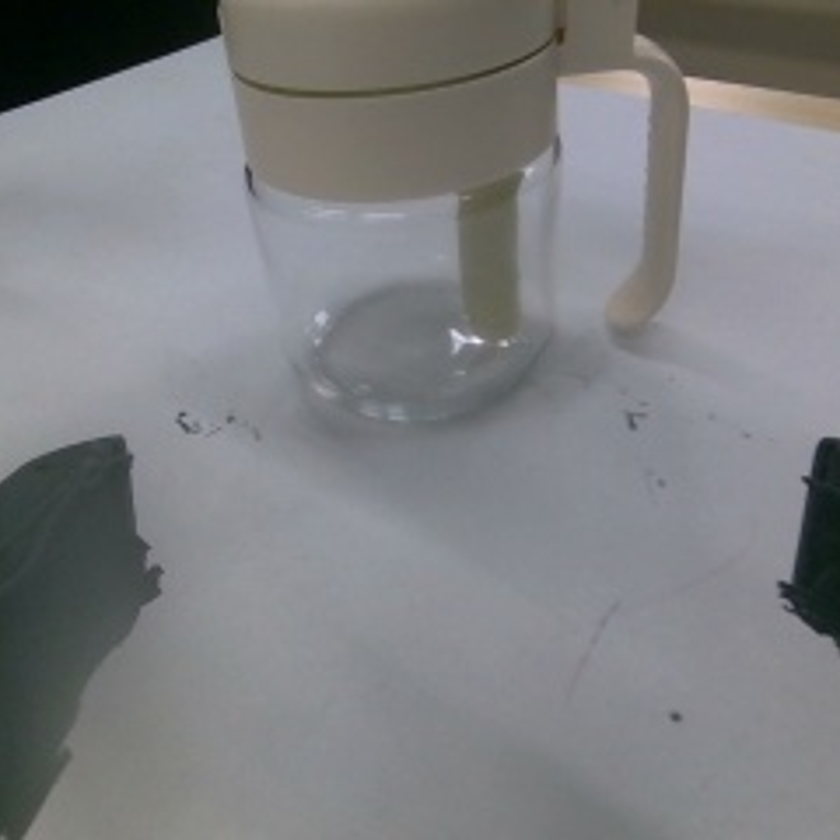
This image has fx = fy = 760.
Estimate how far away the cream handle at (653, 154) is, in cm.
22.0
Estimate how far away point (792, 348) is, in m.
0.23
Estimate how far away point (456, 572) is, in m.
0.18
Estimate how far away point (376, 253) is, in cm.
18.3
